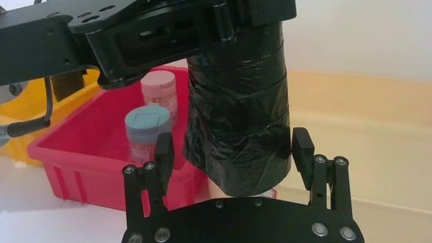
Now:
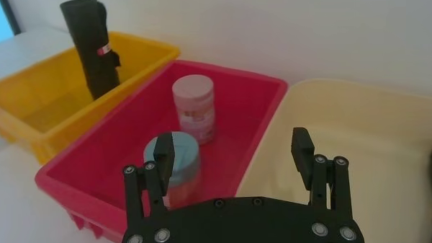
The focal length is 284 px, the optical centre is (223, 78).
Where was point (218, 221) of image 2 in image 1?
on the gripper
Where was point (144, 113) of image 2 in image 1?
[113, 107]
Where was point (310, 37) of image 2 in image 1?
hidden
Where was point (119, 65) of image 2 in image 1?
[85, 73]
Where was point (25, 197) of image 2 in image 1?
[1, 186]
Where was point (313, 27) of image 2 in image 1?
hidden
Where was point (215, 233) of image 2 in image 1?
on the gripper
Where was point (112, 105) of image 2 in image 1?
[84, 100]
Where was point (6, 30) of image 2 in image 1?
out of view
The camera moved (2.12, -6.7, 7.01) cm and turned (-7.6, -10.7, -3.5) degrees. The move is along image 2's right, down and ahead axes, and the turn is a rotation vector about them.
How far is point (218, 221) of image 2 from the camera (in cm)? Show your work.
Same point in image 1: it moves with the camera, so can't triangulate
Depth ≈ 10.6 cm
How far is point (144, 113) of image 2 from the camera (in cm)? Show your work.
Same point in image 1: (113, 107)
Lens distortion: small
Without the rotation = (113, 107) rotated by (7.6, 10.7, 3.5) degrees = (170, 64)
Parallax in y = 64 - 113 = -49 px
Pixels from centre = 64 - 78 = -14 px
Depth = (focal length × move down - pixels from centre × move ahead) / parallax = (284 × (-6.7) - (-14) × 7.01) / (-49) = (-1902.8 - (-98.14)) / (-49) = -1804.66 / (-49) = 36.8 cm
